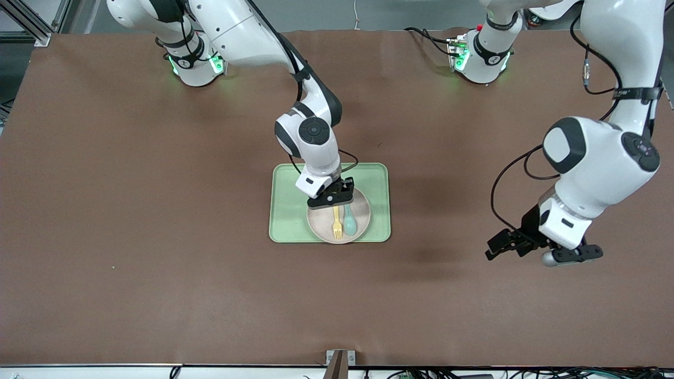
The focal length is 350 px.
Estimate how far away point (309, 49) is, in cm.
134.7
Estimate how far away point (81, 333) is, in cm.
100.0
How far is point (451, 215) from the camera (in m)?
1.109
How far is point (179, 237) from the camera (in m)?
1.103
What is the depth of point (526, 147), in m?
1.190
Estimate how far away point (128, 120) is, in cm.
125.9
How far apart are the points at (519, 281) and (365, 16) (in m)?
2.146
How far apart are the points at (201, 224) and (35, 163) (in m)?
0.643
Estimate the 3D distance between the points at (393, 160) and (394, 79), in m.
0.335
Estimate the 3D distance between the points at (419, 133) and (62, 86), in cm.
134.2
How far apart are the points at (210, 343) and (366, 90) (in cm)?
97.7
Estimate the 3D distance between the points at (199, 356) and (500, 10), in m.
1.297
